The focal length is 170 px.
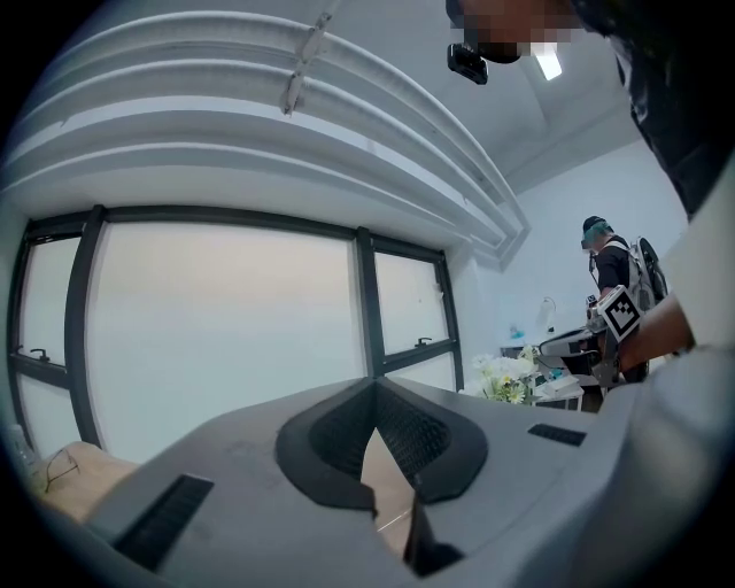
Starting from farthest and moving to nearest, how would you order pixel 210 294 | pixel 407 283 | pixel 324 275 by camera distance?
pixel 407 283, pixel 324 275, pixel 210 294

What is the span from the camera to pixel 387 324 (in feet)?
3.641

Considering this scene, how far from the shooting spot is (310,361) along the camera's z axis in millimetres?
827

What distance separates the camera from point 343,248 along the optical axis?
1.086 metres

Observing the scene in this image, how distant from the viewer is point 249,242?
2.540 ft

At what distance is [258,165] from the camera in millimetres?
550

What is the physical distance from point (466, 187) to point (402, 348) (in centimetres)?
121.3

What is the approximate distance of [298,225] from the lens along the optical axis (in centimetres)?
89.6

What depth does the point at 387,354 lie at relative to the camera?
41.46 inches

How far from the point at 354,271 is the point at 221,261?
74.1 cm

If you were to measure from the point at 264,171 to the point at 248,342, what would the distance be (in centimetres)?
74.5

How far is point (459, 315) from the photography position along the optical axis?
1.454m

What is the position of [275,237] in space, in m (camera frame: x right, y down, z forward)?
(-0.513, -0.304, 0.854)

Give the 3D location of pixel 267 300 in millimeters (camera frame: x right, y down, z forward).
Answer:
(-498, 36, 774)

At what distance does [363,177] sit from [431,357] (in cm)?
131.4

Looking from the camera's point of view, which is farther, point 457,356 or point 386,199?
point 457,356

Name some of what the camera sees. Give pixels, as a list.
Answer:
- flowers (507, 378)

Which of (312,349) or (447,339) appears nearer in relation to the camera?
(312,349)
